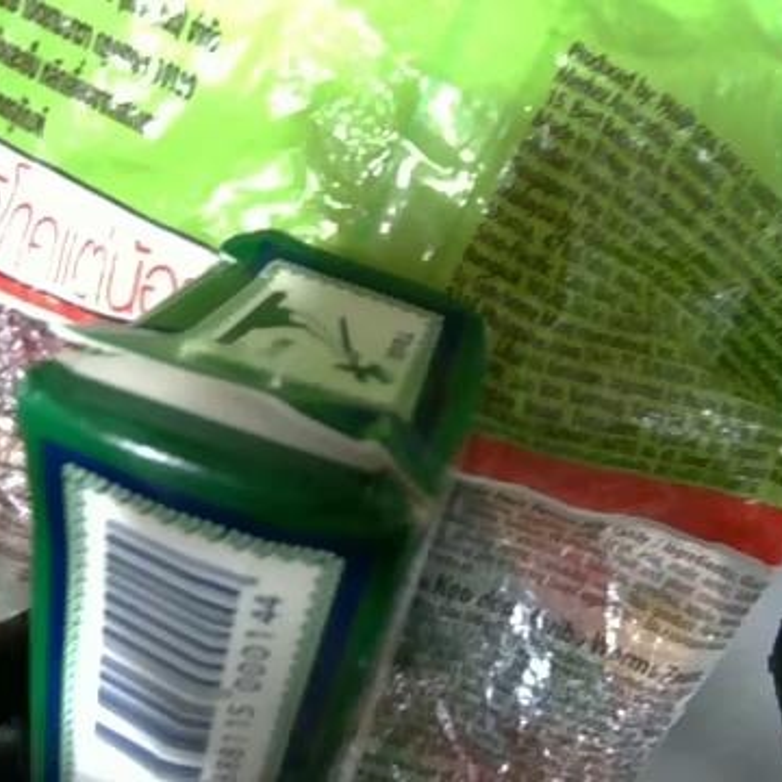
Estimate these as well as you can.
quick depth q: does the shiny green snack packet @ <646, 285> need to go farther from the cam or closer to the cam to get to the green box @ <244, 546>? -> Closer
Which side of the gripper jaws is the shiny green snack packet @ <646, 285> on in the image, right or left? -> Right
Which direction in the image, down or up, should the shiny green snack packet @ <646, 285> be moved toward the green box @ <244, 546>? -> Down
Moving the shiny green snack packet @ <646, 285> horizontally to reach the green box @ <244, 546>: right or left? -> Left
